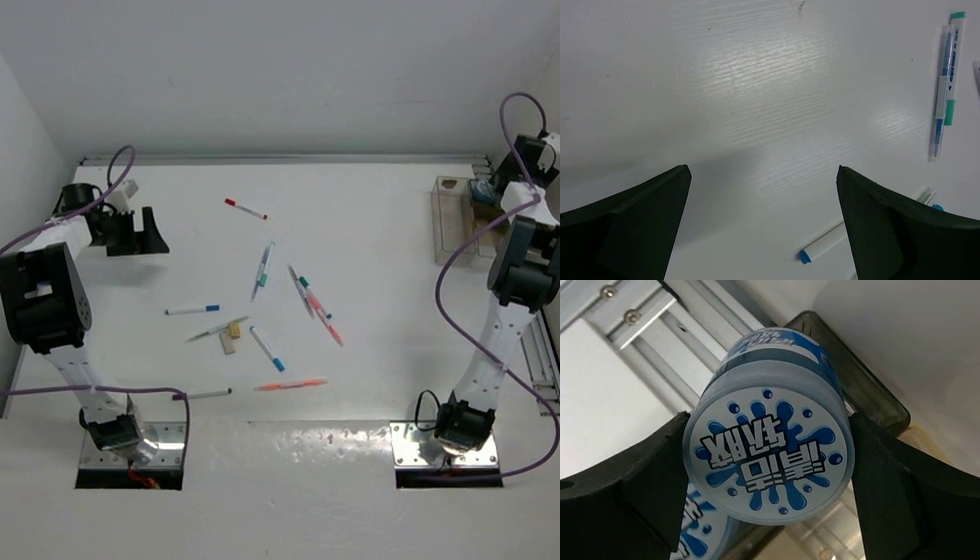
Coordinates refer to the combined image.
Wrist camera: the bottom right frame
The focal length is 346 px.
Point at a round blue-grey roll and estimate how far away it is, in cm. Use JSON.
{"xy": [771, 454], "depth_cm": 12.0}
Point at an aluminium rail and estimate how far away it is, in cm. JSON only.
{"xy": [623, 297], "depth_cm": 27.5}
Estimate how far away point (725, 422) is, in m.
0.12
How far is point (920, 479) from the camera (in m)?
0.08
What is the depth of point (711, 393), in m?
0.12
